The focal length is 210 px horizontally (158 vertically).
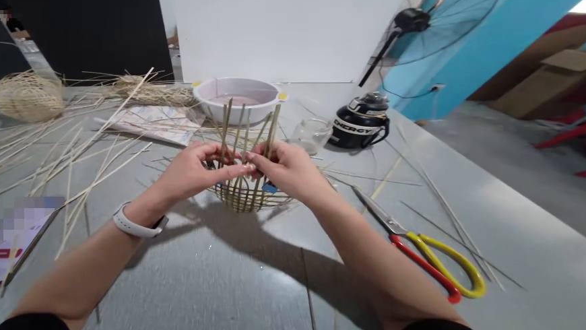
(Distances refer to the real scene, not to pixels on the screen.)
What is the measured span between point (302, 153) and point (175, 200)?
16.8cm

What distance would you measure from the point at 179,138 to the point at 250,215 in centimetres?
33.1

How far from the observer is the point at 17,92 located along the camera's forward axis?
321mm

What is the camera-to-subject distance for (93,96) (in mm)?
552

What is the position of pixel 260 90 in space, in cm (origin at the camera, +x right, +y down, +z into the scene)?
(-11.0, -35.0, 72.5)

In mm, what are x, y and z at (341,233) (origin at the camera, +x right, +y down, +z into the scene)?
(47, 100, 290)

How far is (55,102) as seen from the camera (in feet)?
1.34

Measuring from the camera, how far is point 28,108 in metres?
0.37

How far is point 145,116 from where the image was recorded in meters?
0.56

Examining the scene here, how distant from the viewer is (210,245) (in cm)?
35.9

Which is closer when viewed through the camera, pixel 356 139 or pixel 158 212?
pixel 158 212

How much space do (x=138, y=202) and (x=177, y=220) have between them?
17.7 cm

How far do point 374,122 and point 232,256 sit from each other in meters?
0.49

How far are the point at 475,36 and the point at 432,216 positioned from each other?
226.3 centimetres

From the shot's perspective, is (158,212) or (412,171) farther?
(412,171)

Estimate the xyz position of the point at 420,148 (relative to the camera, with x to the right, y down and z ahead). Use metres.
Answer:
(0.337, -0.074, 0.745)

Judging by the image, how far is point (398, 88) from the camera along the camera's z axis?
228.7cm

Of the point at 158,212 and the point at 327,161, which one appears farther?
the point at 327,161

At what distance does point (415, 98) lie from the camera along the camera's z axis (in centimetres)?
258.1

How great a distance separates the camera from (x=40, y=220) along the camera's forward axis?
27.2 centimetres

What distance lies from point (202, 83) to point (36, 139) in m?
0.55
